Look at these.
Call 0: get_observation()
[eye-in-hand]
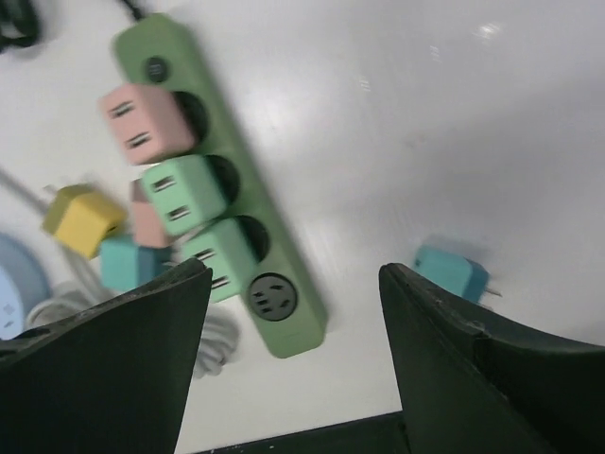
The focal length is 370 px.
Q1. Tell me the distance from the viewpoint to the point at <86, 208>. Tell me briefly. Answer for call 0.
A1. Approximately 270 mm.

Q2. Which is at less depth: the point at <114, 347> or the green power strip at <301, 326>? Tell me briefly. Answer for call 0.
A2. The closer one is the point at <114, 347>.

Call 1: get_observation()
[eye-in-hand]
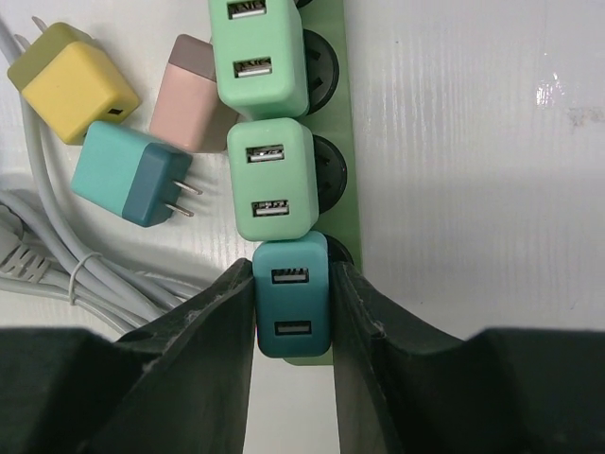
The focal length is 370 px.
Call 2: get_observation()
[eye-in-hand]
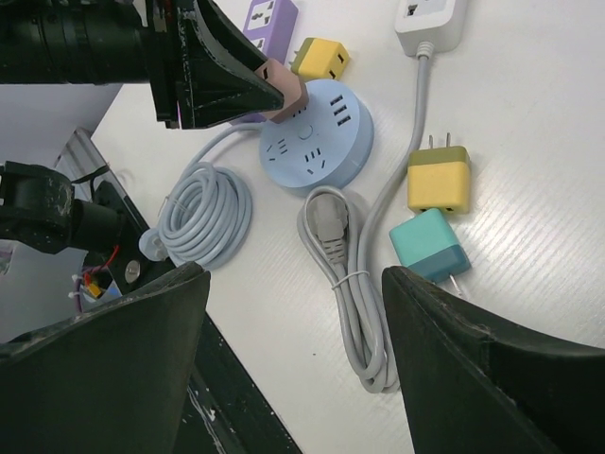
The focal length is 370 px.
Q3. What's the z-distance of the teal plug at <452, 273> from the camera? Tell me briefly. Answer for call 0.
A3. Maybe 246 mm.

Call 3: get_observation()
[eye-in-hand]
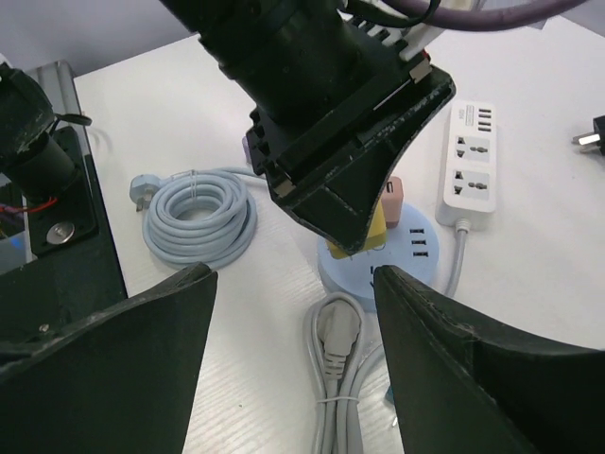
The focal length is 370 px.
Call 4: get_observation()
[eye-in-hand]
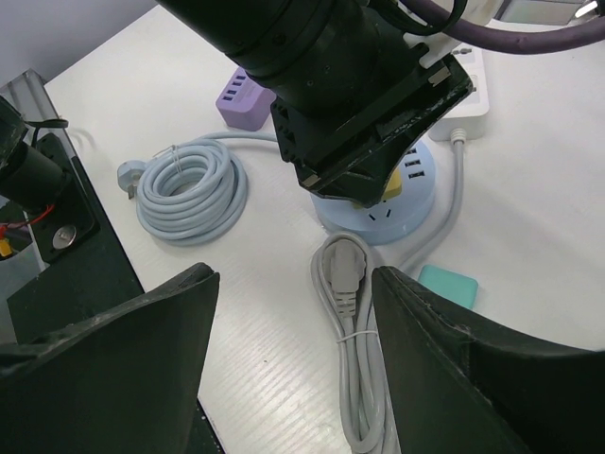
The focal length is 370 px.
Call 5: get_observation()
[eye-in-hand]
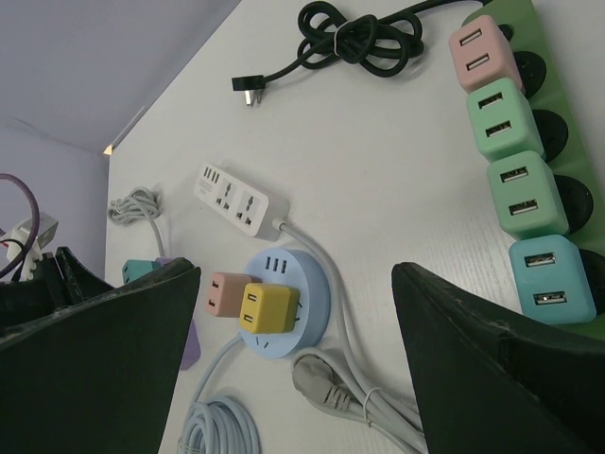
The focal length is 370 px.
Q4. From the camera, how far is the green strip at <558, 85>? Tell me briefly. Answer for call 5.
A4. 225 mm from the camera.

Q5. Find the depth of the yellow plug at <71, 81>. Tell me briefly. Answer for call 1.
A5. It's about 174 mm away.

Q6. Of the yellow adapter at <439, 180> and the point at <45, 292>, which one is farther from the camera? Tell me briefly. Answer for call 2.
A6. The point at <45, 292>, I'd say.

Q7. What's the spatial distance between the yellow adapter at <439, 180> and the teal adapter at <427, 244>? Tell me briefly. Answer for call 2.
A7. I'd say 46 mm.

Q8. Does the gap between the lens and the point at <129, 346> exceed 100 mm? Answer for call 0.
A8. No.

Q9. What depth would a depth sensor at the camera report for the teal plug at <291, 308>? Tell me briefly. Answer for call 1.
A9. 124 mm from the camera.

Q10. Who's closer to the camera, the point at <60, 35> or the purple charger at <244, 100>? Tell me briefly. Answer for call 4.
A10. The closer one is the purple charger at <244, 100>.

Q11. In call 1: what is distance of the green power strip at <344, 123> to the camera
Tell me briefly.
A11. Roughly 164 mm.

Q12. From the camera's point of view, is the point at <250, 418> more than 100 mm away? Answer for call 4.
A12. Yes.

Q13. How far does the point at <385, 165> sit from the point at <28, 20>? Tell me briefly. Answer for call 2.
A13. About 263 mm, straight-line.

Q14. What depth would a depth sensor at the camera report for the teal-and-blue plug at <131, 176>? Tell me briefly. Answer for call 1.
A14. It's 179 mm away.

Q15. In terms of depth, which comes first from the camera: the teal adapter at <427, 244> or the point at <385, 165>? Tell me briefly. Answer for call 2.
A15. The teal adapter at <427, 244>, it seems.

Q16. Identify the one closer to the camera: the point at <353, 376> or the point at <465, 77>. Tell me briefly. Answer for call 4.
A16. The point at <465, 77> is in front.

